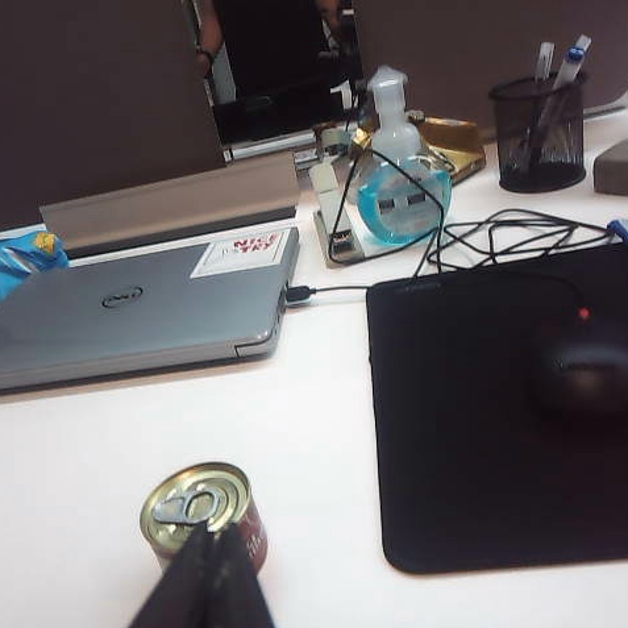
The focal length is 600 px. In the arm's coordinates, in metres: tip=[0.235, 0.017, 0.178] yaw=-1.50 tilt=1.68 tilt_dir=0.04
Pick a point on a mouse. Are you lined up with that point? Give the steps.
Mouse: at (591, 366)
Going straight down, the gripper lands: below the picture
Gap right in the picture ≈ 0.144 m
Gap up in the picture ≈ 0.197 m
Picture right, in the arm's axes = (cos(yaw), sin(yaw)) = (cos(-1.50), sin(-1.50)) = (0.071, -0.997)
Picture up, in the arm's axes = (-sin(yaw), cos(yaw)) = (0.997, 0.071)
Move = gap right × picture right + gap up × picture up = 0.144 × (0.071, -0.997) + 0.197 × (0.997, 0.071) = (0.207, -0.130) m
Goal = tip + move = (0.235, 0.017) + (0.207, -0.130) = (0.442, -0.113) m
Distance to move = √(0.207² + (-0.130)²) = 0.244 m
Lined up (within 0.02 m)? 0.244 ≥ 0.02, so no
